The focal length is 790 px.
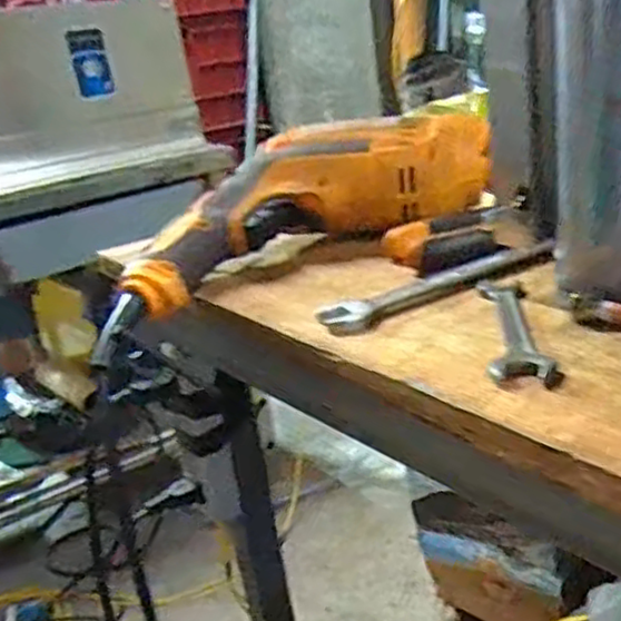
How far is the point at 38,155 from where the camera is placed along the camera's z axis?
5.283 ft

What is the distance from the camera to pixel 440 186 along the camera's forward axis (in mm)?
517

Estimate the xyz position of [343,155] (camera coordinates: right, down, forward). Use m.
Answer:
(0.022, -0.099, 0.522)

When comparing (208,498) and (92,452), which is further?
(92,452)

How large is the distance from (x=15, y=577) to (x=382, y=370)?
144.4 centimetres

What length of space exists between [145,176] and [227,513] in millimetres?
986

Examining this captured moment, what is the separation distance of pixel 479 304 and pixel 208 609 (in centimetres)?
114.8

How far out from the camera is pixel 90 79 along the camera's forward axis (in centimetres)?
155.3

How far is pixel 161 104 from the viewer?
165.6 cm

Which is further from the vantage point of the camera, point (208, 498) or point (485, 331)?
point (208, 498)

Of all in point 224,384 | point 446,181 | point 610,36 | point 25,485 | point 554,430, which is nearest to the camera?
point 554,430

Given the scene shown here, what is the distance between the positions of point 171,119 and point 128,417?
0.59 m

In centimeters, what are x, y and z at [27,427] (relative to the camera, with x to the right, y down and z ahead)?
(-55.5, 23.5, 161.4)

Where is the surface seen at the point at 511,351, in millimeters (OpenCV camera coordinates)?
(86, 17, 330)

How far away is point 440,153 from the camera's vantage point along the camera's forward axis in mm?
514

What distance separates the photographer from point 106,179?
4.743 ft

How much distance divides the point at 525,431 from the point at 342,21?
1877 millimetres

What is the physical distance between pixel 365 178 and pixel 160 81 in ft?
4.03

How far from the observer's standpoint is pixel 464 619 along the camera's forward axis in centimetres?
126.0

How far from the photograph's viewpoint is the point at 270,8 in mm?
2276

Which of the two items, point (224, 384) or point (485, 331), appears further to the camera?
point (224, 384)

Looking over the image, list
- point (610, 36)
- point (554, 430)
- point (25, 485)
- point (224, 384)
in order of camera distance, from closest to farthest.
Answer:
point (554, 430), point (610, 36), point (224, 384), point (25, 485)

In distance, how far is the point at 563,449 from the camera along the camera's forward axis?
26.2cm
